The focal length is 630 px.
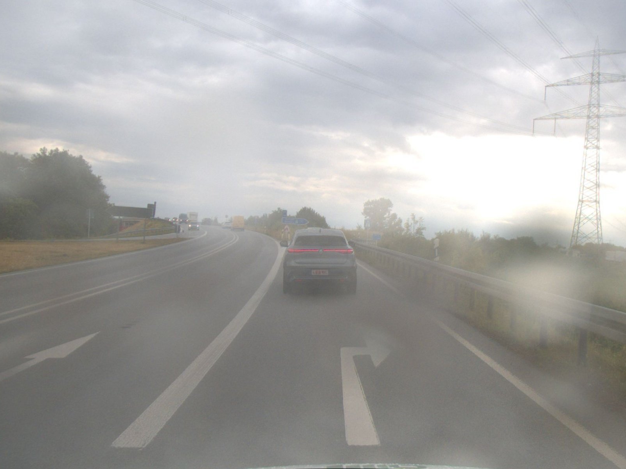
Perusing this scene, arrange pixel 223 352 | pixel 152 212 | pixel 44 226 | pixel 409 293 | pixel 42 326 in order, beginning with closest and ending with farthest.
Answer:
1. pixel 223 352
2. pixel 42 326
3. pixel 409 293
4. pixel 152 212
5. pixel 44 226

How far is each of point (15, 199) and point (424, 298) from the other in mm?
67917

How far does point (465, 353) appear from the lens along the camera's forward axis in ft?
25.7

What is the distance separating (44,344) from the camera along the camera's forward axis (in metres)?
8.33

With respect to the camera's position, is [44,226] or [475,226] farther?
[44,226]

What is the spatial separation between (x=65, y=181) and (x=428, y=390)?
2993 inches

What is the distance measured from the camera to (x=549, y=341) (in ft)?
28.6

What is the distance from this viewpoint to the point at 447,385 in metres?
6.22

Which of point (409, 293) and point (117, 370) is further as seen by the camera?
point (409, 293)

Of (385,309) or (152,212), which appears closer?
(385,309)

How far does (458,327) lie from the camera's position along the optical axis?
1007 centimetres

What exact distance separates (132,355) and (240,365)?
63.2 inches

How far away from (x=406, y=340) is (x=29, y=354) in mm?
4712

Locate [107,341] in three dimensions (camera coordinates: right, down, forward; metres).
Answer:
(-2.75, 1.37, 8.61)

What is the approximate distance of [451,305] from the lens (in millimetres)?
12564

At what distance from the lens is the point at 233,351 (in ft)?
25.9

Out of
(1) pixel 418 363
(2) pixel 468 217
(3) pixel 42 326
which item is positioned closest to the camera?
(1) pixel 418 363

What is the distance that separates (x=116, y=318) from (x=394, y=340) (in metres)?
4.92

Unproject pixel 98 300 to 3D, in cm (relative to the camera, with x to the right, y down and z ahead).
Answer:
(-440, 130, 1326)

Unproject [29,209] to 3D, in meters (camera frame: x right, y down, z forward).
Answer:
(-31.24, -2.67, 71.48)

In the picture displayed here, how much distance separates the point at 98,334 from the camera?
918 centimetres

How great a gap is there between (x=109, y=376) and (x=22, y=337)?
10.5 ft

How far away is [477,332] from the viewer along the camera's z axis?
30.8ft
